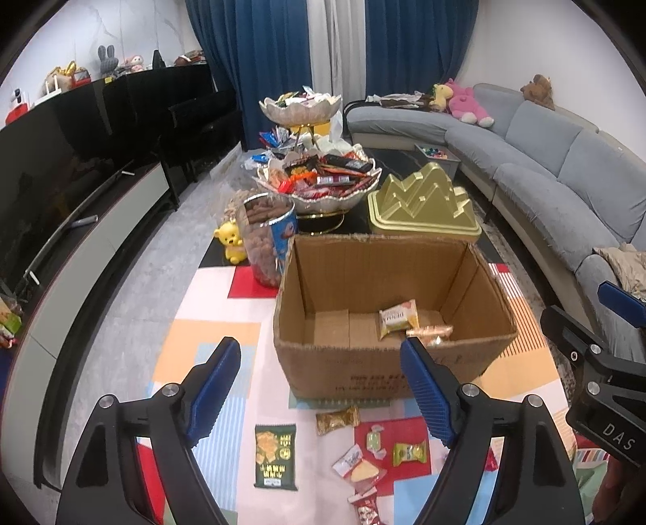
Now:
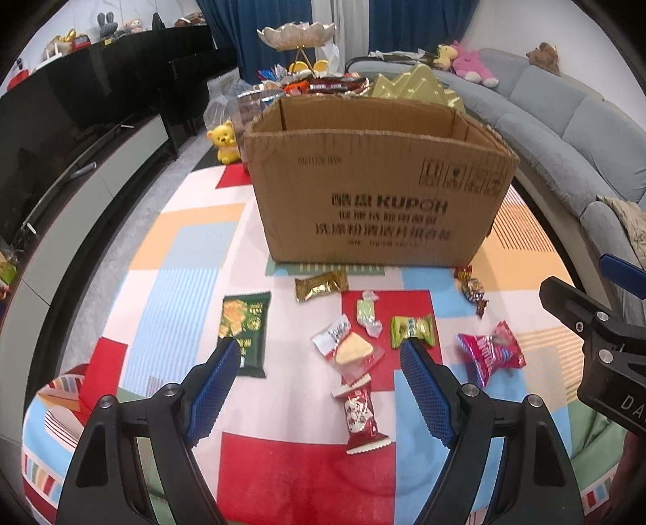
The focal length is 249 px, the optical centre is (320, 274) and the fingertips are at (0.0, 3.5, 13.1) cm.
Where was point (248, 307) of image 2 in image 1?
[279, 440]
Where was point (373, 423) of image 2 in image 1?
[378, 519]
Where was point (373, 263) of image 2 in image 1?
[380, 398]
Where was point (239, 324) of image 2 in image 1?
[273, 454]
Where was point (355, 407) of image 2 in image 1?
[365, 511]
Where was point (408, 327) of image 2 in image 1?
[407, 452]
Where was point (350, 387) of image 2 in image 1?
[361, 496]
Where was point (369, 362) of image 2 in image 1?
[375, 480]
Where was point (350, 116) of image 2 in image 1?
[365, 256]
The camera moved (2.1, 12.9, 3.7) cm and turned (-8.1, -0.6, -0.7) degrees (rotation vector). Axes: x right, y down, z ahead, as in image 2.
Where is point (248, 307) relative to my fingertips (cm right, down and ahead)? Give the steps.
Same point in image 1: (279, 440)
Lens distortion: too large to triangulate
Estimated depth ≈ 23.7 cm
Right of the camera ≈ -7.0 cm
Down from the camera ≈ 3.3 cm
Offset = (right, down, depth) - fingertips = (-7.0, 3.3, 23.7) - (0.0, 3.5, 13.1) = (-7.0, -0.2, 10.6) cm
Would closing now pinch that exact spot? no
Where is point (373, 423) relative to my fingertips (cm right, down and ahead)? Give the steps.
Same point in image 1: (378, 519)
Lens distortion: too large to triangulate
Estimated depth ≈ 16.1 cm
Right of the camera ≈ 4.0 cm
Down from the camera ≈ 11.2 cm
Offset = (right, down, depth) - fingertips = (4.0, 11.2, 16.1) - (0.0, 3.5, 13.1) = (4.0, 7.7, 3.0) cm
Would closing now pinch that exact spot? no
